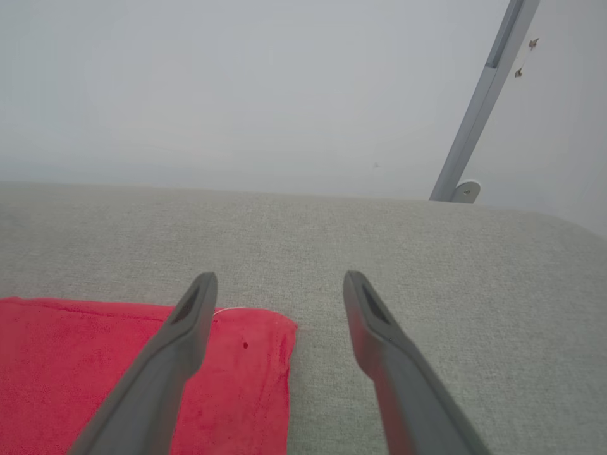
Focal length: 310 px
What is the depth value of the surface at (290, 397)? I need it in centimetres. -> 19.1 centimetres
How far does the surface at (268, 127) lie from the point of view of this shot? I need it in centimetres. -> 48.0 centimetres
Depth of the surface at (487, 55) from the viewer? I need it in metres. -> 0.428 metres
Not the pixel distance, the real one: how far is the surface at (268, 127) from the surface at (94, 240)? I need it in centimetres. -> 30.1 centimetres
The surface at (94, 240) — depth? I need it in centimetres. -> 27.6 centimetres
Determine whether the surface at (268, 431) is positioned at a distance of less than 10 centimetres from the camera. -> Nope
